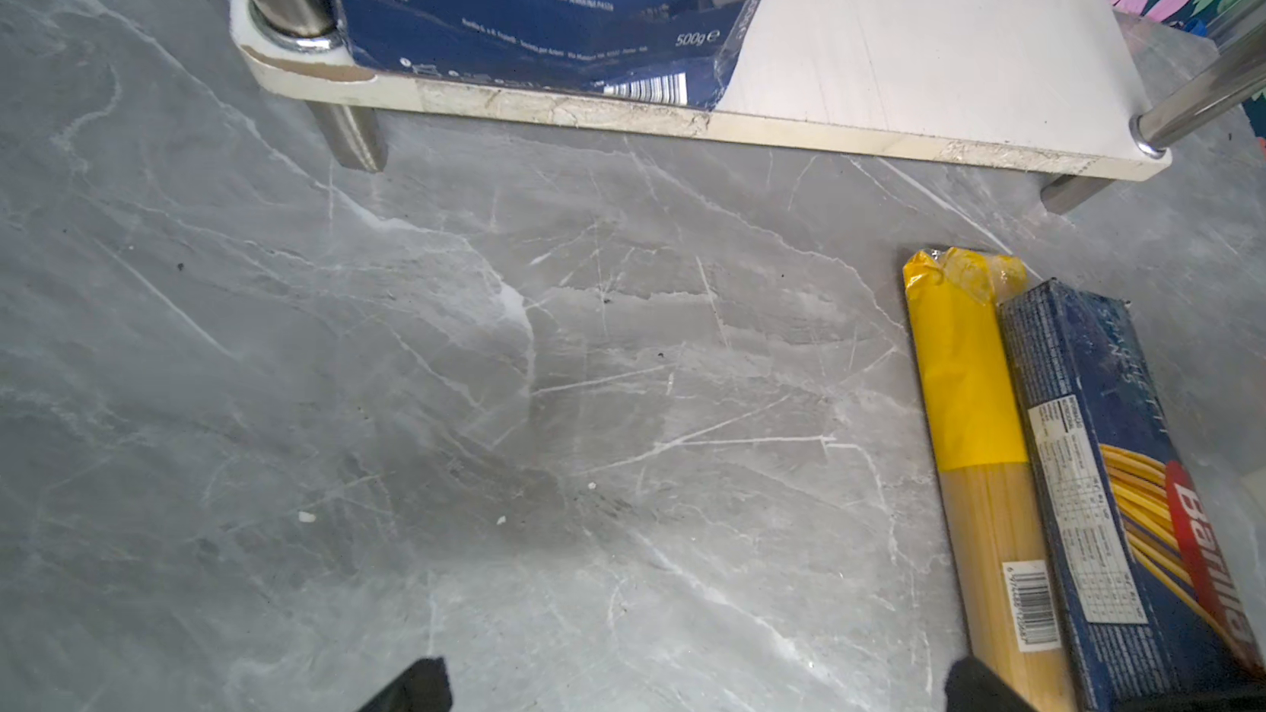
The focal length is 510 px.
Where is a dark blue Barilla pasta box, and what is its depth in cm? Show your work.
Location: (621, 17)
Edges: (341, 22), (749, 22)
Span in pixels = 749 - 341 = 408 px
Real span ~ 13.7 cm
Depth = focal length * real span / span in pixels = 510 * 13.7 / 408 = 17.1 cm
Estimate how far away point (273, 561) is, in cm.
19.0
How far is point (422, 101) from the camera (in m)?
0.196
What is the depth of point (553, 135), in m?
0.273
